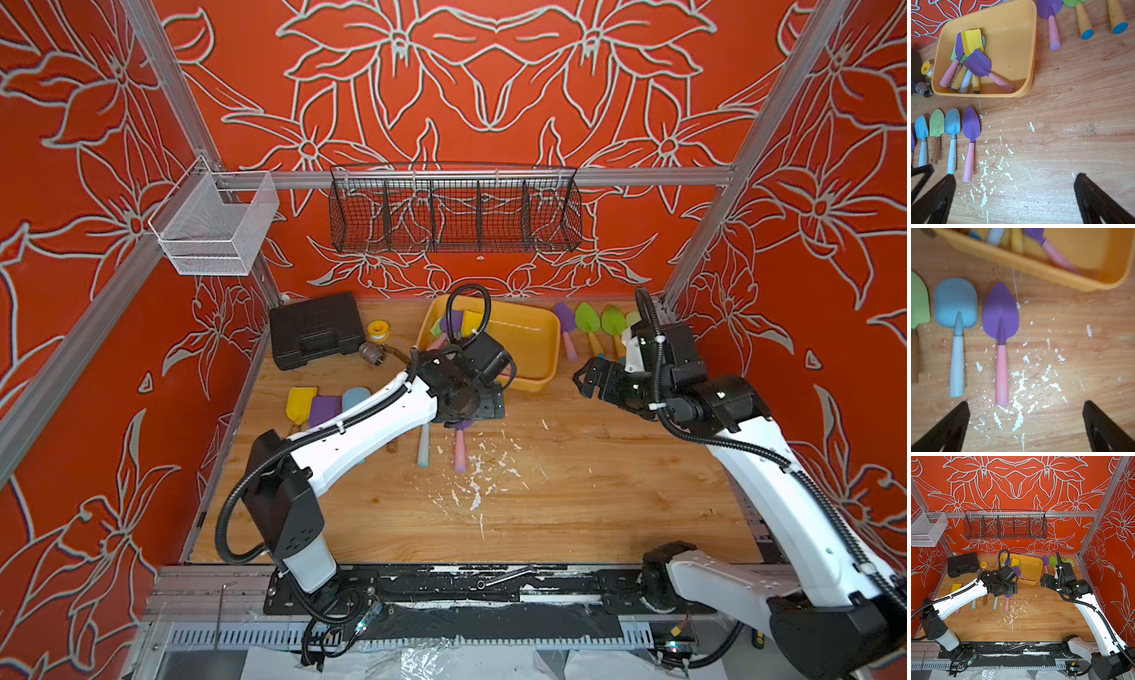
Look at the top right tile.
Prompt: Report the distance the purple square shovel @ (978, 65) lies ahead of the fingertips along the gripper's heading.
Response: Roughly 36.6 centimetres.

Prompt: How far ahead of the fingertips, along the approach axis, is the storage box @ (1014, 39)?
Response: 38.5 centimetres or so.

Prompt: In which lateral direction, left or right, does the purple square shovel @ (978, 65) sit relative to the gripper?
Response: The purple square shovel @ (978, 65)? left.

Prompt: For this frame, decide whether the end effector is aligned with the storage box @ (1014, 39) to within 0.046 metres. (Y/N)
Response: N

